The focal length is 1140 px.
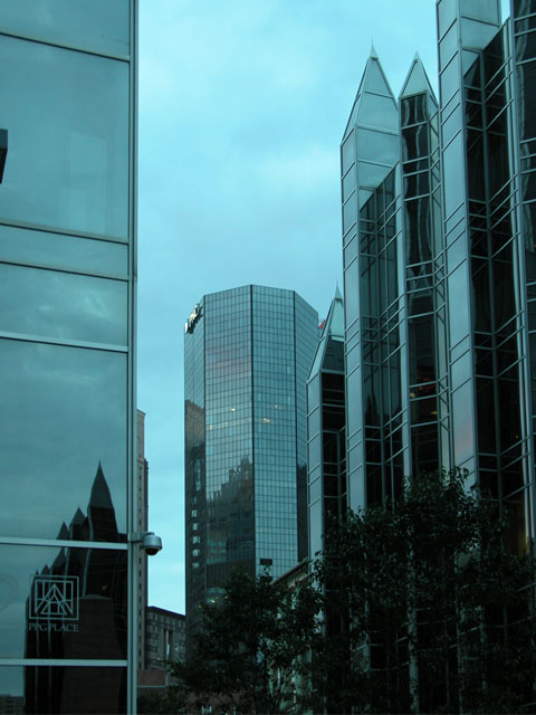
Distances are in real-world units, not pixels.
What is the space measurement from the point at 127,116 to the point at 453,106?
66.8ft

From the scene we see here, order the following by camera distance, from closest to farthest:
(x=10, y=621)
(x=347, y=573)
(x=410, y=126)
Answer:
(x=10, y=621) → (x=347, y=573) → (x=410, y=126)

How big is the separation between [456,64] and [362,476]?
14.6m

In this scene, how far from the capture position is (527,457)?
30703 millimetres

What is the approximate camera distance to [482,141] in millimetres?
35062

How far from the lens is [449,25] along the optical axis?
3672 cm

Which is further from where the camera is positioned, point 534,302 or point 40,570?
point 534,302

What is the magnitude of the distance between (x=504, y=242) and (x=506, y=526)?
9.22 metres

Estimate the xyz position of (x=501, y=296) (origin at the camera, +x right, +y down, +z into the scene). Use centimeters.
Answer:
(680, -177, 3325)

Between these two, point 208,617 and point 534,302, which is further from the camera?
point 208,617

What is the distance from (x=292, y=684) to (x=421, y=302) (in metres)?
13.3

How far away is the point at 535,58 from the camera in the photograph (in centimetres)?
3306

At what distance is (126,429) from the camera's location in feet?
52.8

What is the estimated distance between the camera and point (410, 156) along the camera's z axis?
39.8 meters

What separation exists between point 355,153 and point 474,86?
9611 mm

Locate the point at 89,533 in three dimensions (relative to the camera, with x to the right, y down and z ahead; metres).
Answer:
(-2.38, 2.35, 15.31)

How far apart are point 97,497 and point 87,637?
73.3 inches

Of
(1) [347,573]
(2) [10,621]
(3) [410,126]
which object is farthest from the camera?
(3) [410,126]

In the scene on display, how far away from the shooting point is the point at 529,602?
29.2 m

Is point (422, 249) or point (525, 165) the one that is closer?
point (525, 165)

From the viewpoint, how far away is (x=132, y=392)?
635 inches

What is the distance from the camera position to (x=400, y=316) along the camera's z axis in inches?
1539

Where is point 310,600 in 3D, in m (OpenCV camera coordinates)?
(1.17, 6.63, 31.25)
